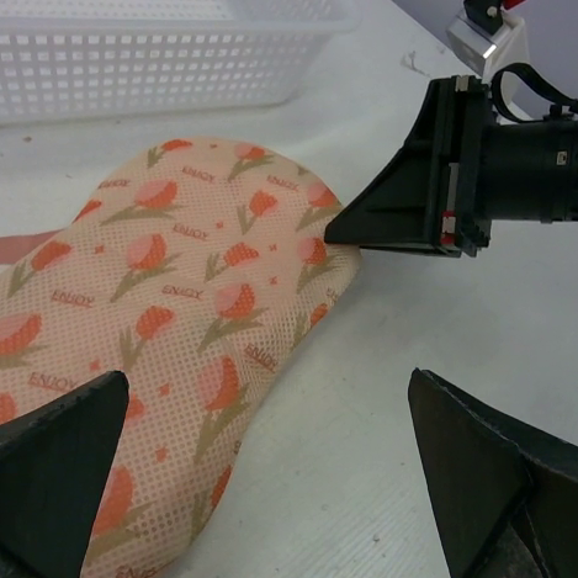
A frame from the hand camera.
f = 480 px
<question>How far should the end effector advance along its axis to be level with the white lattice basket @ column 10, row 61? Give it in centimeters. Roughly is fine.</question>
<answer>23 centimetres</answer>
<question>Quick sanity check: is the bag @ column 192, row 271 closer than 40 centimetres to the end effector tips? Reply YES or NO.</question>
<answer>YES</answer>
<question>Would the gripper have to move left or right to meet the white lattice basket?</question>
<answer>Left</answer>
